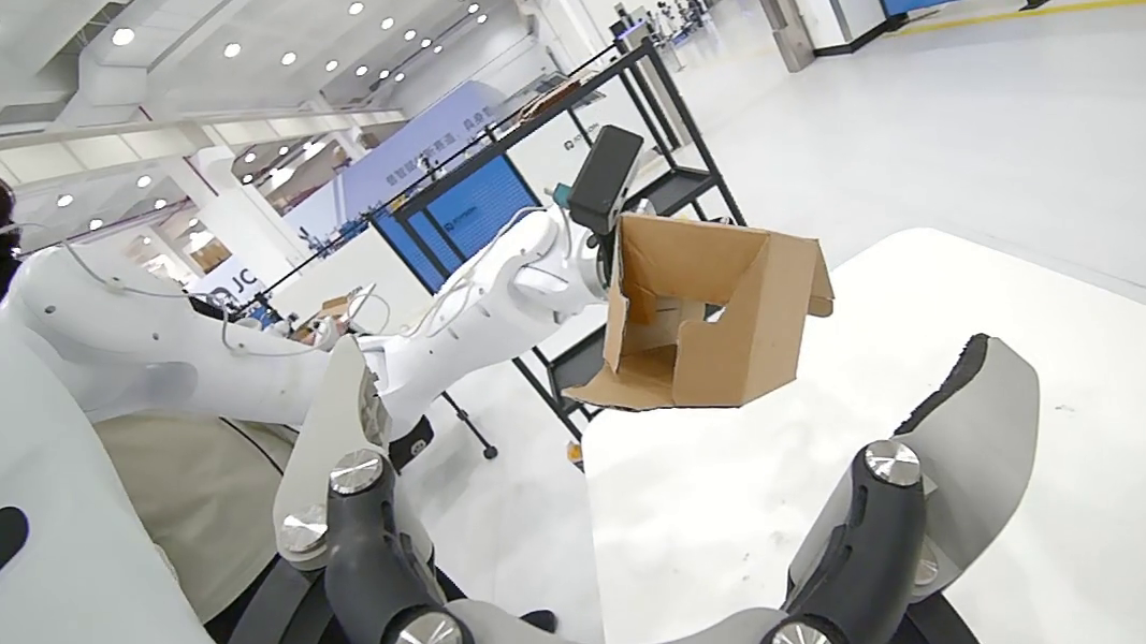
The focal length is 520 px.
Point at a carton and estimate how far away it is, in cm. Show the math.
Pixel: (717, 334)
Edges: (690, 407), (713, 223)
Apparent span = √((713 − 690)² + (407 − 223)²) = 185 px
Real span ≈ 8.7 cm
Depth = focal length × real span / apparent span = 520 × 8.7 / 185 = 24.5 cm
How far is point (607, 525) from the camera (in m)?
0.629
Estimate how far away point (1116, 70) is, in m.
1.897
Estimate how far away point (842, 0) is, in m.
3.908
